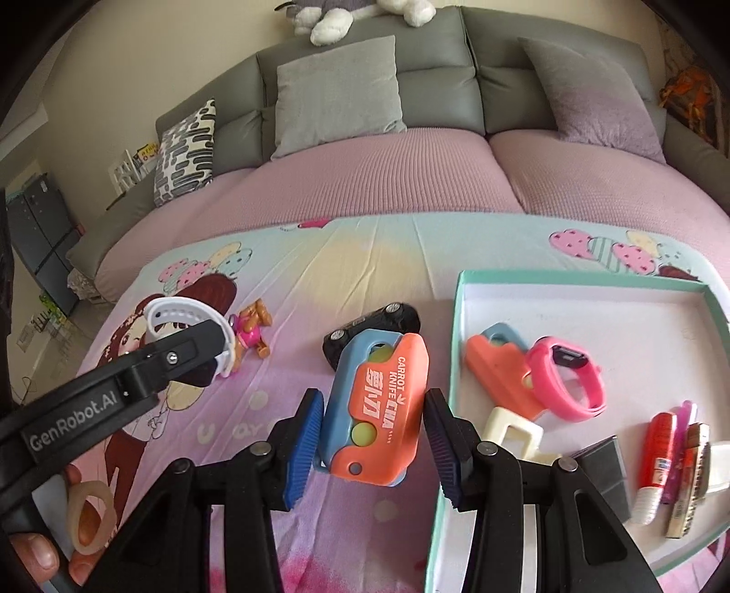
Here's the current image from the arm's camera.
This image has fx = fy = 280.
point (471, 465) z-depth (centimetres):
7.2
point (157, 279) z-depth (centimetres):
39.4
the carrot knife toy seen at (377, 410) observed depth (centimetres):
10.9
